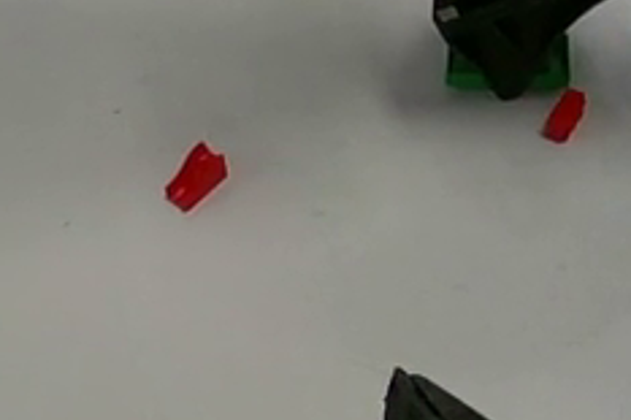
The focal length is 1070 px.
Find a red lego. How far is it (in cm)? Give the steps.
Location: (204, 172)
Opposite edges: (176, 207), (217, 153)
Span in pixels = sqrt((217 - 176)^2 + (207 - 153)^2) = 68 px
Actual span: about 3.6 cm
Depth = focal length * actual span / span in pixels = 1070 * 3.6 / 68 = 56.6 cm
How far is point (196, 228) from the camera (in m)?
0.558
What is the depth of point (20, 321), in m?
0.546
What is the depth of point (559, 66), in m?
0.563
